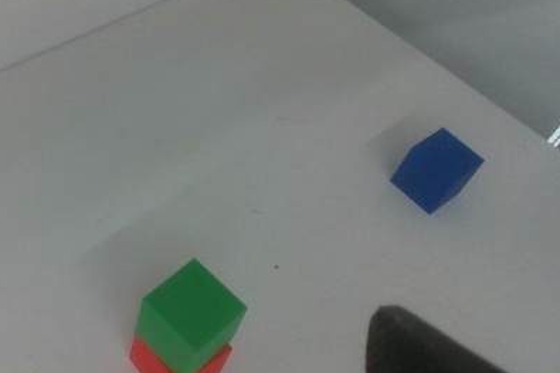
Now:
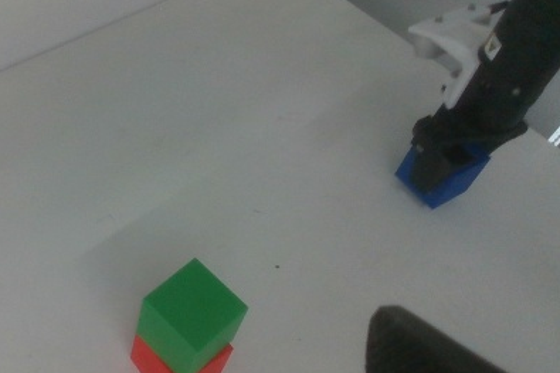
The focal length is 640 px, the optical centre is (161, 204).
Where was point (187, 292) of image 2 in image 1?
[186, 292]
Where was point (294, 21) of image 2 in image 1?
[295, 22]
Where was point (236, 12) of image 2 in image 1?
[236, 12]
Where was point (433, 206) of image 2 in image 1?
[433, 207]
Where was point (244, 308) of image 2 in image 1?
[243, 308]
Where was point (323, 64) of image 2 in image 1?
[324, 65]
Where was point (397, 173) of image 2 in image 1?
[397, 174]
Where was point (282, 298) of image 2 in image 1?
[282, 299]
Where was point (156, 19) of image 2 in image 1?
[157, 19]
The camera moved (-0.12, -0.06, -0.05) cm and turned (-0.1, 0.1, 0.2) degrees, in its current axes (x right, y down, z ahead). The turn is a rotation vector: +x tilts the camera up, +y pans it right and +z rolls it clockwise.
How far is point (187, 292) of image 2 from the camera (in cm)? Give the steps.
Same point in image 1: (186, 292)
Lens distortion: small
With the camera's turn undone = (186, 292) rotated by (0.1, -0.1, -0.2) degrees = (185, 291)
Parallax in x = 185 - 187 = -2 px, too small to triangulate
Depth by eye ≈ 41.1 cm
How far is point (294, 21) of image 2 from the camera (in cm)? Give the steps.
Same point in image 1: (295, 22)
Lens distortion: small
With the camera's turn undone = (295, 22) rotated by (0.1, -0.1, -0.2) degrees = (293, 20)
Parallax in x = 293 - 294 = -1 px, too small to triangulate
Depth by eye ≈ 79.2 cm
